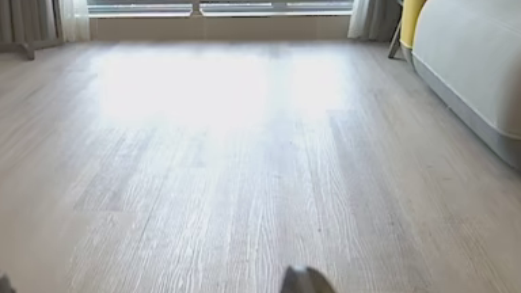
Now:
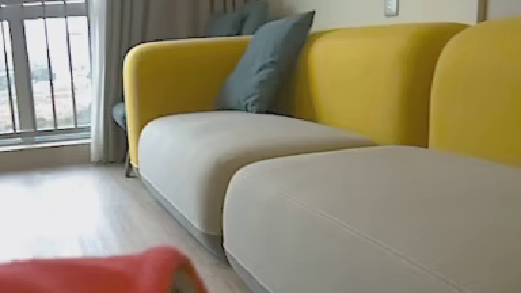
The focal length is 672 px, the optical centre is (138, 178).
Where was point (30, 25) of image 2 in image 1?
out of view
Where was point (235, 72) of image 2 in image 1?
out of view
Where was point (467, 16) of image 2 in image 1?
out of view
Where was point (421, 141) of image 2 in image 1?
out of view
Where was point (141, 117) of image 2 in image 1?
out of view
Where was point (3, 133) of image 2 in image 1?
out of view
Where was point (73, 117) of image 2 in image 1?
out of view
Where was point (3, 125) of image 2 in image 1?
out of view
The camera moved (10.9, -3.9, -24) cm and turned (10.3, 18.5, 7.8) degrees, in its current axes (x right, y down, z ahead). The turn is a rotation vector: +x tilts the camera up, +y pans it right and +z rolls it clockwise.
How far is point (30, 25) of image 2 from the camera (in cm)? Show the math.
In image 1: out of view, so can't triangulate
Depth ≈ 402.3 cm
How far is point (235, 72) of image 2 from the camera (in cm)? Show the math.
In image 1: out of view, so can't triangulate
Depth ≈ 296.7 cm
